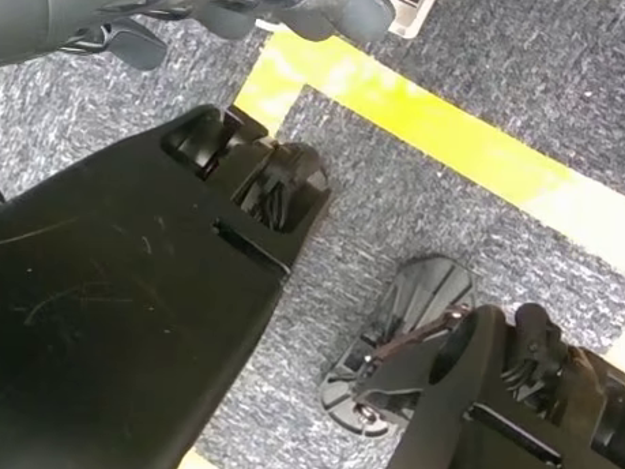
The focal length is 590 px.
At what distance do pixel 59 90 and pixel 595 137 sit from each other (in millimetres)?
673

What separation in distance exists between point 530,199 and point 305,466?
0.445 meters

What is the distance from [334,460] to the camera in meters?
0.781

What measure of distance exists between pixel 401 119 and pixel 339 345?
0.294m

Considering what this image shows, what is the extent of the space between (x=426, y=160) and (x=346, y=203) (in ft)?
0.367

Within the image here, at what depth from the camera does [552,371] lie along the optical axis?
27.3cm

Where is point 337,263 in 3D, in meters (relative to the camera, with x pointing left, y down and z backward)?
(-0.029, 0.037, -0.750)

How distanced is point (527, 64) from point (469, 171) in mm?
145

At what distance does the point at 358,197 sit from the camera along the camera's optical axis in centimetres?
74.3

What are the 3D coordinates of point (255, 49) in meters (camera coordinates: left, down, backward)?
(0.073, -0.232, -0.736)

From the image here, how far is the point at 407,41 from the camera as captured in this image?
2.403 ft

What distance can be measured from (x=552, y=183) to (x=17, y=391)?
0.718 m

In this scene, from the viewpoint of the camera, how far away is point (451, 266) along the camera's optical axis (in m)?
0.733

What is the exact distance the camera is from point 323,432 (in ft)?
2.541

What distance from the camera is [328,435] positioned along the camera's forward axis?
775 mm

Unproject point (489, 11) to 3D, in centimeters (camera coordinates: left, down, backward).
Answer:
(-21.2, -27.0, -73.2)

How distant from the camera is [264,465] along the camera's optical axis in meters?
0.777

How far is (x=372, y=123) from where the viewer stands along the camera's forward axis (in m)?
0.738
